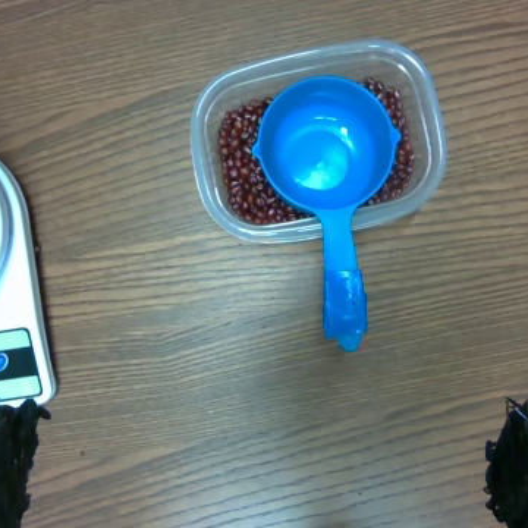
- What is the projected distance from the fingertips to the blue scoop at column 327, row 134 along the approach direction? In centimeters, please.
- 27.5 cm.
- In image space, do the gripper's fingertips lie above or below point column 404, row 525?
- Above.
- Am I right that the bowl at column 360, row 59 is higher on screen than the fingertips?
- Yes.
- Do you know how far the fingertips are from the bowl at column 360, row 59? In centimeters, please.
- 27.6 cm.
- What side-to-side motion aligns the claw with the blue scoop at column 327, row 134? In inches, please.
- Right 1.5 in.
